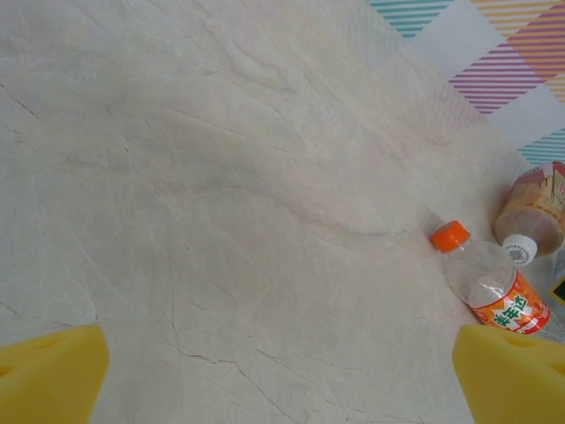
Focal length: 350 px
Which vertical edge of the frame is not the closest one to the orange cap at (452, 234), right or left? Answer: Left.
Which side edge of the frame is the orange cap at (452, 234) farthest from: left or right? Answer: Left.
